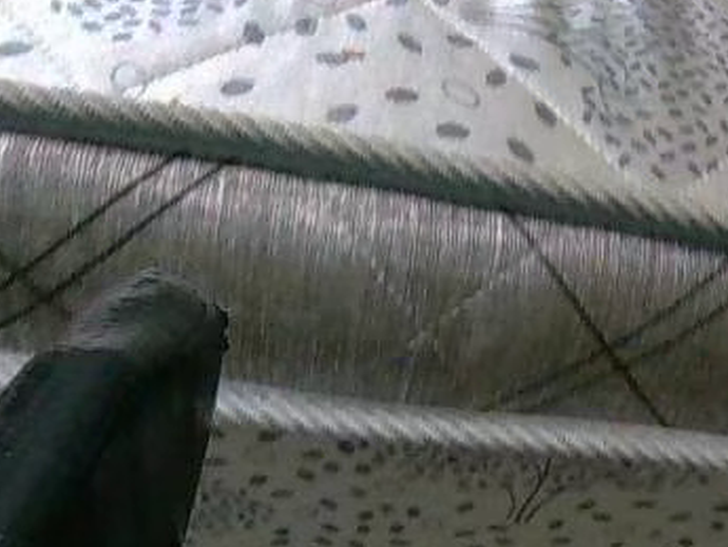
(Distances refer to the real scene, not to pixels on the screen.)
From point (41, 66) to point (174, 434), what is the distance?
164mm

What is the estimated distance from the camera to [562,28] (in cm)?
26.1

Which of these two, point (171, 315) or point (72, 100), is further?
point (72, 100)

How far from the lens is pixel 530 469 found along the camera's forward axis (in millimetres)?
263

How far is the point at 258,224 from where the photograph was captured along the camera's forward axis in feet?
0.695

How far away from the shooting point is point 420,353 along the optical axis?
22.5 cm

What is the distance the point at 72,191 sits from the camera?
20.9cm

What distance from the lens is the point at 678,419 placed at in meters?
0.240

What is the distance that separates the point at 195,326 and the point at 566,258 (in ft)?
0.471

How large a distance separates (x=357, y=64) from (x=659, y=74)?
93 mm

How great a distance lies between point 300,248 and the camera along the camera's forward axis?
8.39 inches

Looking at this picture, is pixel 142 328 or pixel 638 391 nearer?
pixel 142 328

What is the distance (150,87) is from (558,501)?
0.178m

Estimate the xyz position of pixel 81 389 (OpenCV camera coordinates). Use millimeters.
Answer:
(-23, 9, 71)

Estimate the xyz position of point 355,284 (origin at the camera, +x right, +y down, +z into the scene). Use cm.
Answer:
(-0.2, 0.3, 21.6)

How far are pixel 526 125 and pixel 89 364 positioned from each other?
0.179m

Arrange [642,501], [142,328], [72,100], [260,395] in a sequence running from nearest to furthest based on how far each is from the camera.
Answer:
[142,328] → [72,100] → [260,395] → [642,501]

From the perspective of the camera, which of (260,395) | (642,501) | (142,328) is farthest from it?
(642,501)

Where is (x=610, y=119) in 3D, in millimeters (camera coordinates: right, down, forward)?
(70, -44, 240)

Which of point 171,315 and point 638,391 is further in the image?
point 638,391

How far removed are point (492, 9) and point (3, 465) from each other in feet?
0.752

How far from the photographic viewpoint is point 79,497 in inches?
2.53

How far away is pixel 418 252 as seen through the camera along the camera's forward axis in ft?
0.703
